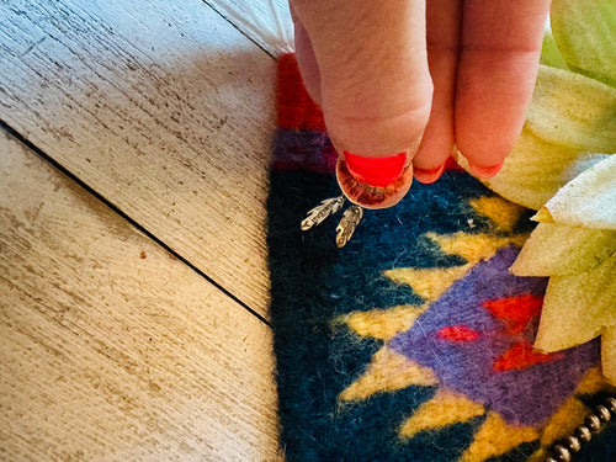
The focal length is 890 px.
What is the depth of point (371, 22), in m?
0.129
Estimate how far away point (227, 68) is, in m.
0.171
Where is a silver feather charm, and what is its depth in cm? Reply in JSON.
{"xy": [322, 212], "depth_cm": 16.7}
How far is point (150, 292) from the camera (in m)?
0.161
